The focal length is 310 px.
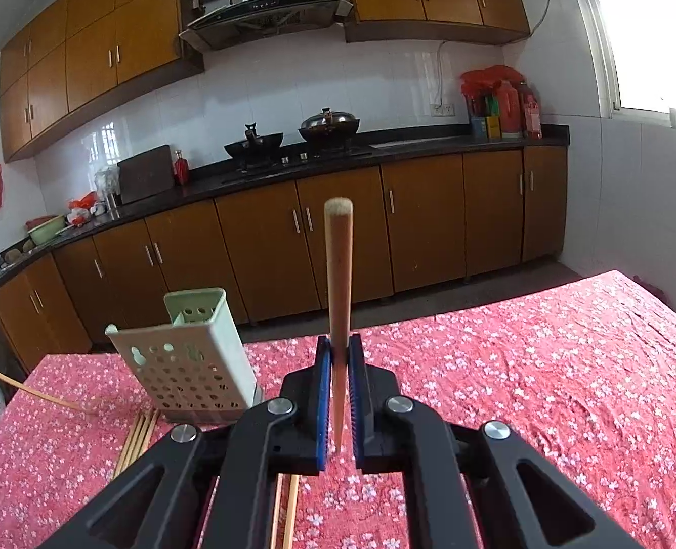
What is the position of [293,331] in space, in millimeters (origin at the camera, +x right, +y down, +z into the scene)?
(-226, 290, 1551)

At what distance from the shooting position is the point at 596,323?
338mm

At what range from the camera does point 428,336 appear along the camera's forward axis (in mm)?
407

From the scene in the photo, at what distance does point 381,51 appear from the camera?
1.559 m

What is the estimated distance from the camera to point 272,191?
4.310 ft

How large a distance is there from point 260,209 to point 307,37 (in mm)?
1161

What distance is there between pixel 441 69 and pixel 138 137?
6.668ft

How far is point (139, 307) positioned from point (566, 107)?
2.660m

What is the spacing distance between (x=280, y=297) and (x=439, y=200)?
911mm

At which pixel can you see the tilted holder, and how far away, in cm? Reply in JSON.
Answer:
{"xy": [193, 362], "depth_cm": 26.8}

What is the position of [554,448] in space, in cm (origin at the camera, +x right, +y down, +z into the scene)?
(20.3, 16.5, 20.7)

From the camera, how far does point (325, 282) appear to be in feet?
5.025

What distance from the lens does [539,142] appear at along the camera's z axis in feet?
4.318

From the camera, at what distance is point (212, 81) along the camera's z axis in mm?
1527

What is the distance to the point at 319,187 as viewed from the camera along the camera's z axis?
133.1cm

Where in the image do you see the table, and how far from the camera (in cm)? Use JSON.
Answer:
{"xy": [567, 369], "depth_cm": 28.9}

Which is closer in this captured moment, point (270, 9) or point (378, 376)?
point (378, 376)

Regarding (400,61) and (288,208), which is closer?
(288,208)
